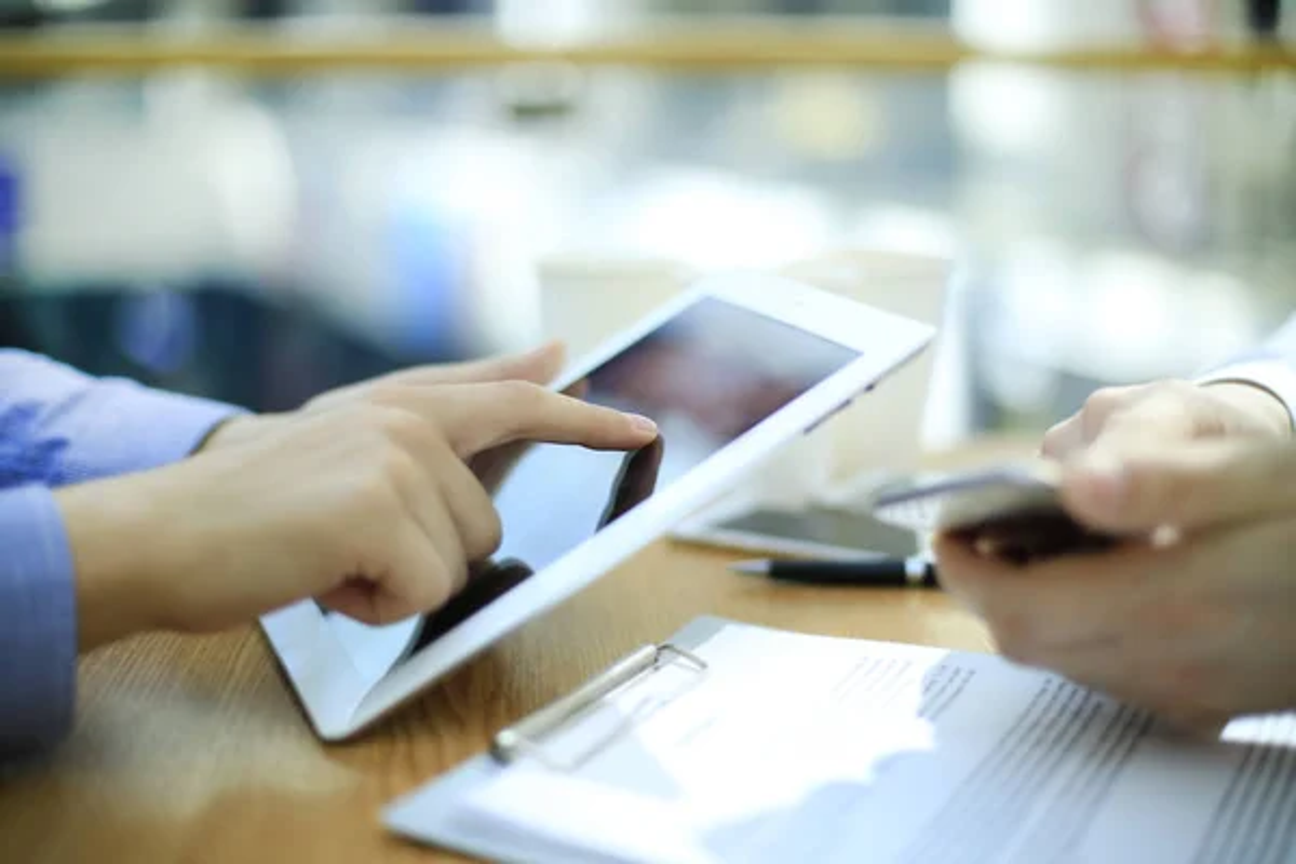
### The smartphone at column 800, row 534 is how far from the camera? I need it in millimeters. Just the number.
887

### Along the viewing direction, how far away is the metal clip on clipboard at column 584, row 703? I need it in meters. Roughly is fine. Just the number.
0.66

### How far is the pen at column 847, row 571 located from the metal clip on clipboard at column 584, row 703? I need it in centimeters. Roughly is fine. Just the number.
19

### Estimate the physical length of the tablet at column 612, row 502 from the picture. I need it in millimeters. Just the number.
246

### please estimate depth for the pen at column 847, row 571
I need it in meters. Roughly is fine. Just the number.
0.82

